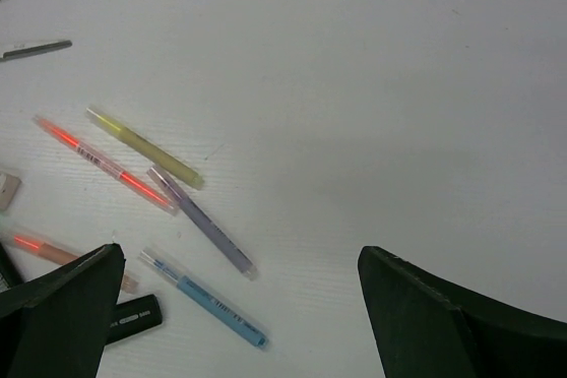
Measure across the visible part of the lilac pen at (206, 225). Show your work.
True size ≈ 12.1 cm
Opposite edges: (152, 167), (255, 277)
Apparent size = sqrt((255 - 152)^2 + (277 - 167)^2) = 151 px
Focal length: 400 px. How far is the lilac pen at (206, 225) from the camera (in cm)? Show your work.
Depth = focal length * true size / apparent size = 400 * 12.1 / 151 = 32.1 cm
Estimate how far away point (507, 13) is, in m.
0.36
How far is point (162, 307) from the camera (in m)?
0.31
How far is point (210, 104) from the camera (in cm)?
34.9
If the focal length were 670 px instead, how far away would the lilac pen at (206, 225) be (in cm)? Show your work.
Depth = focal length * true size / apparent size = 670 * 12.1 / 151 = 53.7 cm
